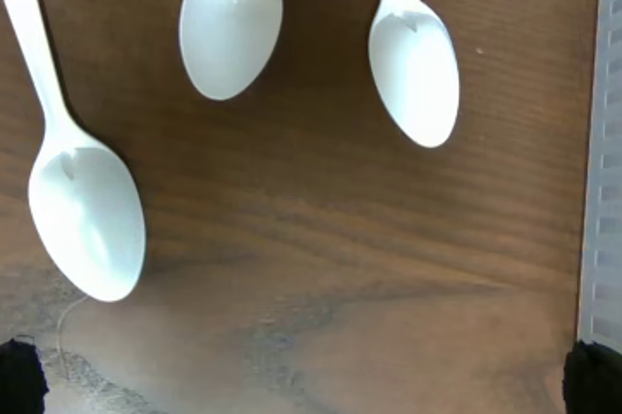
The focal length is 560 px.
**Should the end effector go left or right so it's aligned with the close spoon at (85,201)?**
left

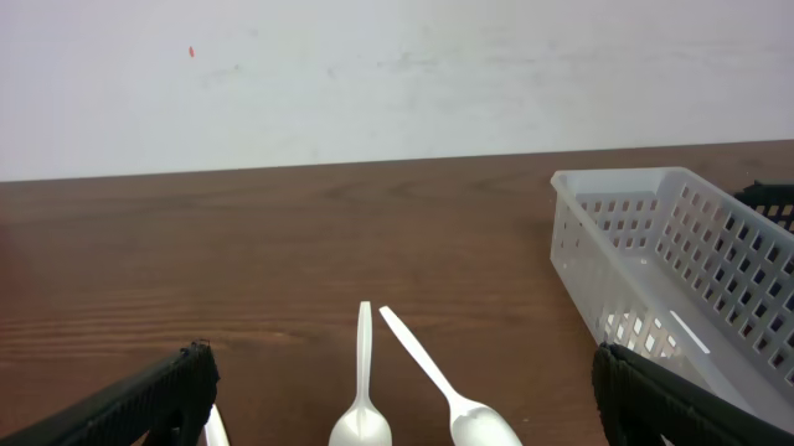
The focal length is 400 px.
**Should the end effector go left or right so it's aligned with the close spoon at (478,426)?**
right

